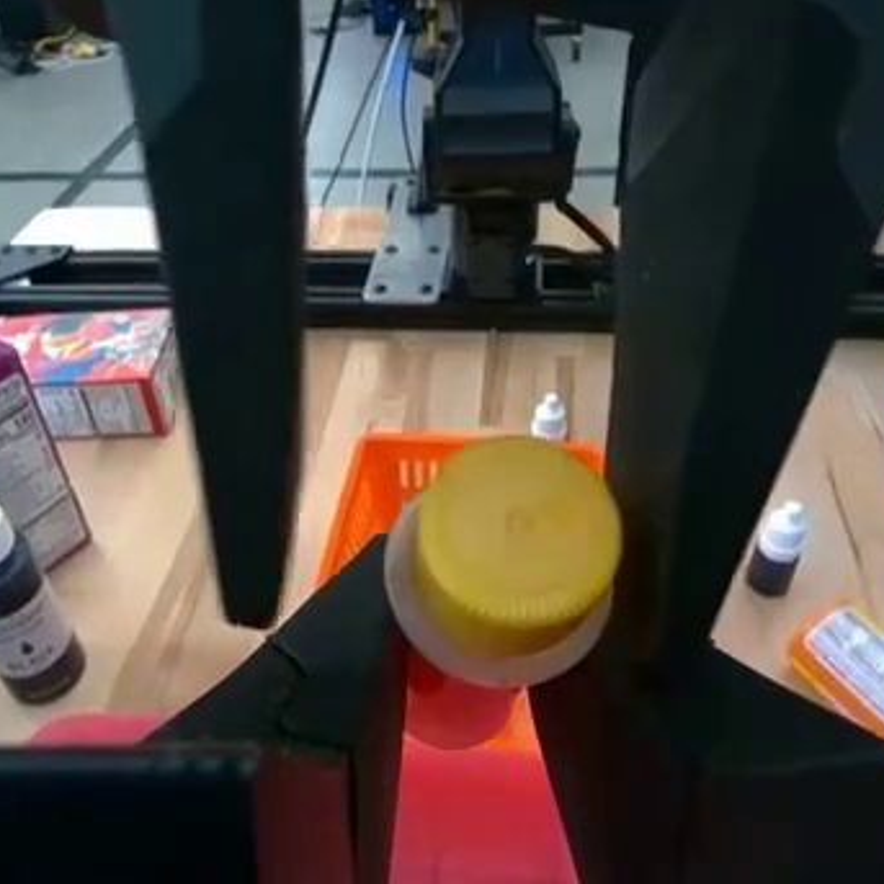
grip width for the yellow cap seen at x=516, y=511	16 mm
